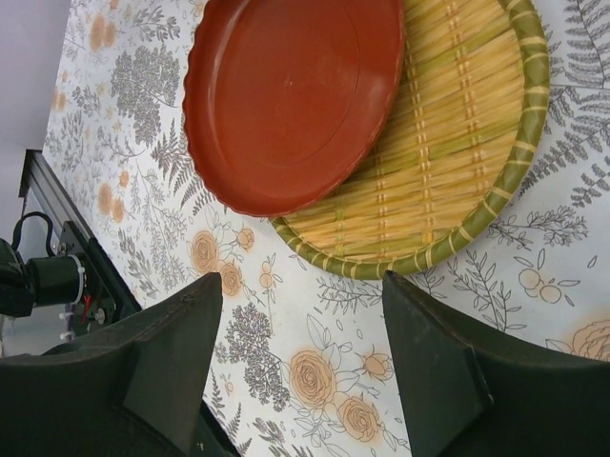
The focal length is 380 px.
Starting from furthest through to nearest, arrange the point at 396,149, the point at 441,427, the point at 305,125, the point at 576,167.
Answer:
1. the point at 305,125
2. the point at 396,149
3. the point at 576,167
4. the point at 441,427

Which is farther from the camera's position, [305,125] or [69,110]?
[69,110]

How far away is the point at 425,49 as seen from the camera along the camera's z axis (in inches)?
7.56

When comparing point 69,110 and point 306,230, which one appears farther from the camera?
point 69,110

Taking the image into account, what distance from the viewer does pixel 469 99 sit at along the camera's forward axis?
0.582ft

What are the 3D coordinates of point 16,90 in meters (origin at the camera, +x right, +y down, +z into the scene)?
(-0.455, -0.224, 0.584)

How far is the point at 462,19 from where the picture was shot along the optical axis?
6.98 inches

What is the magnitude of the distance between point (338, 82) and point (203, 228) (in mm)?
185

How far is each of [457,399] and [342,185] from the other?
16.1 centimetres

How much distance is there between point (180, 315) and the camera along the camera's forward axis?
0.100 metres

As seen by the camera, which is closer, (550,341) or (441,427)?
(441,427)

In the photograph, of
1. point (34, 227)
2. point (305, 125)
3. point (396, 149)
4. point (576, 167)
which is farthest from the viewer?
point (34, 227)

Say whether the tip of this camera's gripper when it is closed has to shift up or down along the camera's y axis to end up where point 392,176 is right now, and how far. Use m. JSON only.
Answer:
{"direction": "up", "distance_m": 0.050}

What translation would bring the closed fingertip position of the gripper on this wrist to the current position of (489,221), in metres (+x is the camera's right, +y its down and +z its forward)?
(0.083, -0.024, 0.015)

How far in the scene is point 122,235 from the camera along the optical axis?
0.434m

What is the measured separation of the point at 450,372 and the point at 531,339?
122mm

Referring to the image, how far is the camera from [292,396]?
269mm

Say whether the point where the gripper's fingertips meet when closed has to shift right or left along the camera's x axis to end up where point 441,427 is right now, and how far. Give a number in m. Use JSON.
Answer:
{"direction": "right", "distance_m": 0.033}

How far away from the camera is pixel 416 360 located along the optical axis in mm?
103

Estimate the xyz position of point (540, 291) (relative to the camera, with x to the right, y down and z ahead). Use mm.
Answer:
(109, 27, 172)

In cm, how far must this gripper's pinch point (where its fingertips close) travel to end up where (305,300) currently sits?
11.5

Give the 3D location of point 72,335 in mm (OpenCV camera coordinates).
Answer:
(-330, 146, 526)

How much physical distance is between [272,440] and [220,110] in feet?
0.821

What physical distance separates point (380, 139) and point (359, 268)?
2.88 inches

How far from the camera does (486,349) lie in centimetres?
7.2

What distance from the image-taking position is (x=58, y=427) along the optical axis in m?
0.056

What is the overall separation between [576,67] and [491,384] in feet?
0.547
